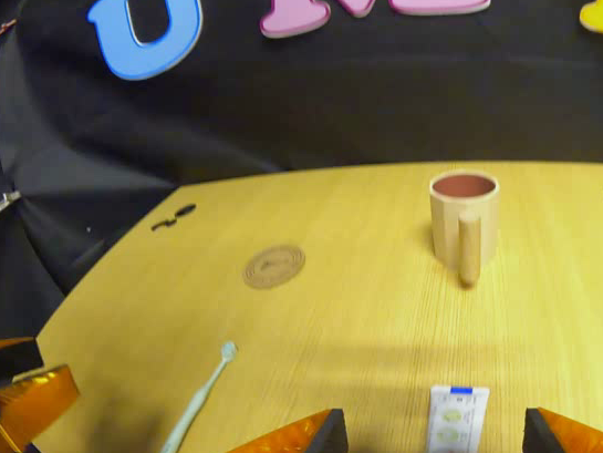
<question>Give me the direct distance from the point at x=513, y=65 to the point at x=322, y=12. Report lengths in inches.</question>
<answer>12.9</answer>
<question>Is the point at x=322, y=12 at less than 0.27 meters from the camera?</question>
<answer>no</answer>
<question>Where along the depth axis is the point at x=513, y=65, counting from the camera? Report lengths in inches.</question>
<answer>17.7</answer>
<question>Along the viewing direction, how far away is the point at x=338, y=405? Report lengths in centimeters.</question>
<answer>27.7</answer>
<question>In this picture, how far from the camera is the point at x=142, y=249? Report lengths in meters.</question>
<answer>0.680</answer>
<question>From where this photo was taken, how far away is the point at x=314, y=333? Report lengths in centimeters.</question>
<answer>36.3</answer>
